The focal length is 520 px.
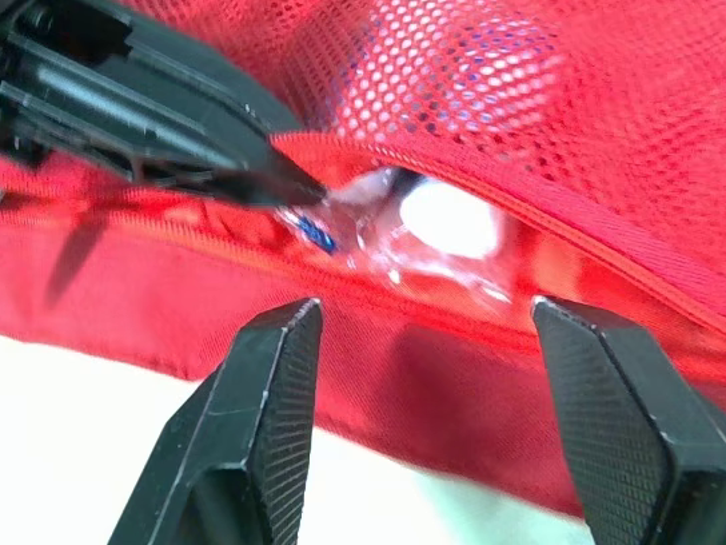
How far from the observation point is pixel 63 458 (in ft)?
0.502

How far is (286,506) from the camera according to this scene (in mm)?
71

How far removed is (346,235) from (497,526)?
0.084m

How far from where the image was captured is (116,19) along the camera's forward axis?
0.399 feet

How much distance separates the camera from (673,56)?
153mm

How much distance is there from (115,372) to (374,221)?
0.307 ft

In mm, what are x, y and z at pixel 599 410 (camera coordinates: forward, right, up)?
(73, 34, -20)

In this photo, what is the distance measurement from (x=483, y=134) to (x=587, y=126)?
30mm

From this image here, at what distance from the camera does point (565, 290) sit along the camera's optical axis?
13.2cm

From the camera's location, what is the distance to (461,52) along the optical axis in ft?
0.477

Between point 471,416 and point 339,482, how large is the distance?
0.127 feet

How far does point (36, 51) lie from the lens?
0.113 m

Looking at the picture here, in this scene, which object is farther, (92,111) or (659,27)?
(659,27)

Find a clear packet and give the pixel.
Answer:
[438, 229]

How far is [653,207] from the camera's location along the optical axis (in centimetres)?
12.7

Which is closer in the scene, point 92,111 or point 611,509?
point 611,509

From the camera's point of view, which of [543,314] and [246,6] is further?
[246,6]

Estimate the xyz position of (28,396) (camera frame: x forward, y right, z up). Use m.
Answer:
(0.164, -0.106, -0.039)
